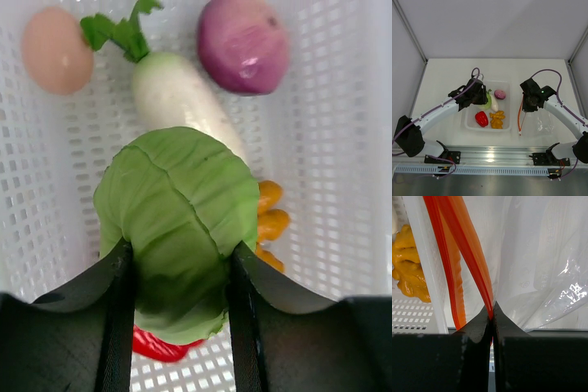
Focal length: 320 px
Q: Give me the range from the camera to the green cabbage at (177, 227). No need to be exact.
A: It's about 12 cm away.
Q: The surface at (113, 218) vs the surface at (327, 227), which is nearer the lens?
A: The surface at (113, 218) is nearer the lens.
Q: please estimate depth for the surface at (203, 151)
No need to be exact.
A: The camera is 13 cm from the surface at (203, 151).
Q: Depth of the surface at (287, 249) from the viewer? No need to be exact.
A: Roughly 31 cm from the viewpoint.
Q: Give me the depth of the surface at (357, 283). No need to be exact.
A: About 25 cm.
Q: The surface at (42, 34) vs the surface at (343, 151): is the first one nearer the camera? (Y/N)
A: Y
